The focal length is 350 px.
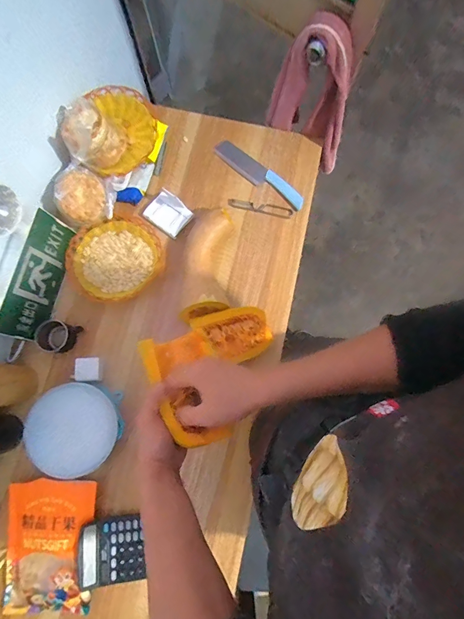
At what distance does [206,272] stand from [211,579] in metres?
0.52

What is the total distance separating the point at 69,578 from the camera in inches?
26.82

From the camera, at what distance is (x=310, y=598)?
0.802 ft

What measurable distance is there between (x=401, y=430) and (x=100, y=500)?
0.67 metres

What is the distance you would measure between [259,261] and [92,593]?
768 mm

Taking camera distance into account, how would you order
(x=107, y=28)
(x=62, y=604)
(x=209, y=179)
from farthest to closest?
1. (x=107, y=28)
2. (x=209, y=179)
3. (x=62, y=604)

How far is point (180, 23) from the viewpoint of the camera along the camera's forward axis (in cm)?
149.0

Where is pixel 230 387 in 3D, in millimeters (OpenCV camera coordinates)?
(-2, 102, 455)

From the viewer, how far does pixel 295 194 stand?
33.70 inches

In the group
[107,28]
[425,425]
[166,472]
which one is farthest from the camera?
[107,28]

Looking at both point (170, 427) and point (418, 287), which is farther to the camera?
point (418, 287)

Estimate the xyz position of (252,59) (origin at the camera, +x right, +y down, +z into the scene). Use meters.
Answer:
(0.091, -1.111, 1.555)

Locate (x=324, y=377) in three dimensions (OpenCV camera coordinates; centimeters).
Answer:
(11.1, 8.3, 42.3)

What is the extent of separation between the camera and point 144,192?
2.819 ft

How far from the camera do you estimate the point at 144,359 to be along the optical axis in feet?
1.60

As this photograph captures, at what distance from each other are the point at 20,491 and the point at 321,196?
1.53 m

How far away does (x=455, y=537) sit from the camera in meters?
0.17

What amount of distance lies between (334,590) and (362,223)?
163.0 cm

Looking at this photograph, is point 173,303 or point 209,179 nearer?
point 173,303

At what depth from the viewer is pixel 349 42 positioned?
653 millimetres

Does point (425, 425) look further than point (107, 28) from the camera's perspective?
No

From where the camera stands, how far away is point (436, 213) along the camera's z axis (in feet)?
5.94

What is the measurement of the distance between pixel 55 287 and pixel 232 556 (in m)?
0.69
